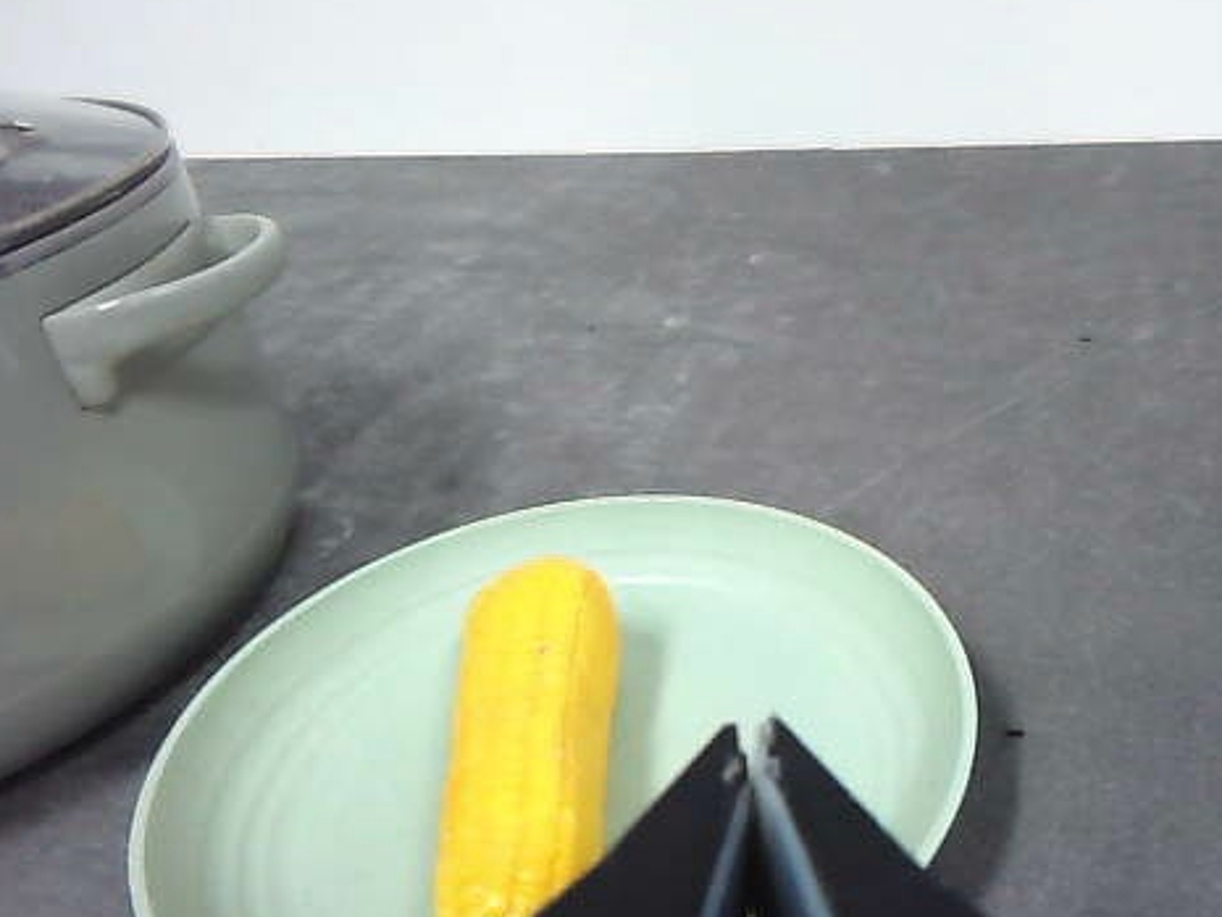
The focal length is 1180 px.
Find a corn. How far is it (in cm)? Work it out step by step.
Position in the image: (537, 666)
Endpoints: (453, 759), (604, 777)
Size in pixels = √((604 − 453)² + (777 − 759)²) = 152 px
Real size ≈ 3.5 cm
Depth = focal length × real size ÷ size in pixels = 1180 × 3.5 ÷ 152 = 27.2 cm
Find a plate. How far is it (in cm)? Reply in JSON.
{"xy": [293, 789], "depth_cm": 30.7}
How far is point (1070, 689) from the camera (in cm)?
32.2
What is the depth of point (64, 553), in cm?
30.0
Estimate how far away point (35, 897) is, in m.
0.296
